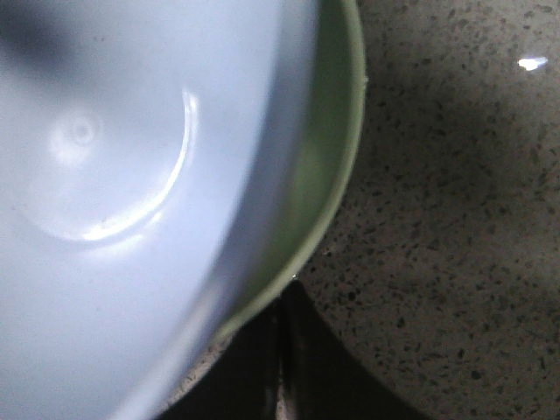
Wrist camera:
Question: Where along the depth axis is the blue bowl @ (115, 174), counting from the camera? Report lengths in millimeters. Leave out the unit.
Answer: 144

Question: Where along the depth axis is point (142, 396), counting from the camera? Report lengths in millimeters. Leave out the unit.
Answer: 112

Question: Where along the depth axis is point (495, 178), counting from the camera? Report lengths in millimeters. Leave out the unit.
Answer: 137

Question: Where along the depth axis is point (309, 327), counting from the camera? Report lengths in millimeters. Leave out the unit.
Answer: 89

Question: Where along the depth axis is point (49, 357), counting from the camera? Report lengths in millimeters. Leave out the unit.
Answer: 119

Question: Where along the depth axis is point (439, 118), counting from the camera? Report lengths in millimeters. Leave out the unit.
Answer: 141

